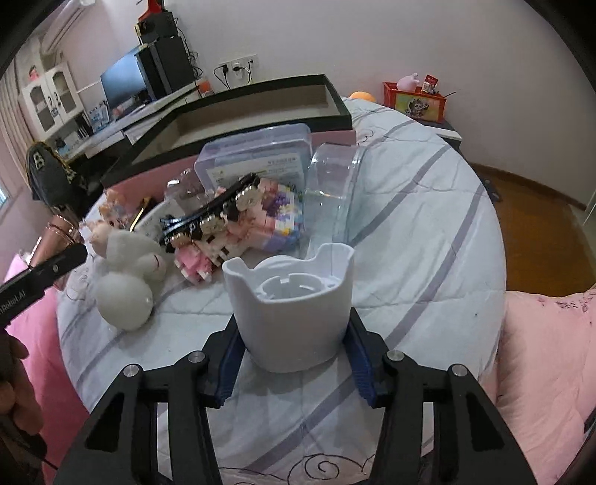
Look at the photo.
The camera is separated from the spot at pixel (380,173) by 19.1 centimetres.
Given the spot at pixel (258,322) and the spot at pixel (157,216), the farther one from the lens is the spot at pixel (157,216).
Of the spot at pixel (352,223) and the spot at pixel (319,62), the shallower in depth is the spot at pixel (352,223).
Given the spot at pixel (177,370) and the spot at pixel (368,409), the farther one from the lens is the spot at pixel (368,409).
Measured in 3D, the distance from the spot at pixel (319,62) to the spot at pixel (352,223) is 134.6 centimetres.
